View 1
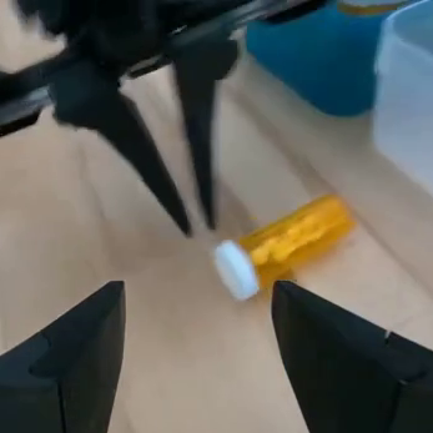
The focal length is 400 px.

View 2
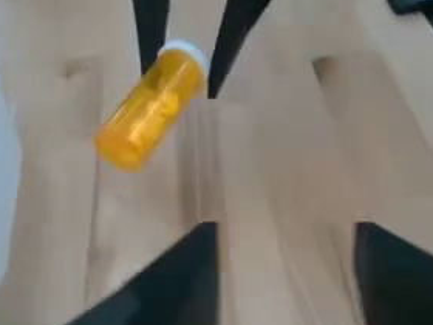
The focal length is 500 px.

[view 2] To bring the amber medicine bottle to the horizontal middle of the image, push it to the right.
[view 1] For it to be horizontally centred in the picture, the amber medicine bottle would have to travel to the left.
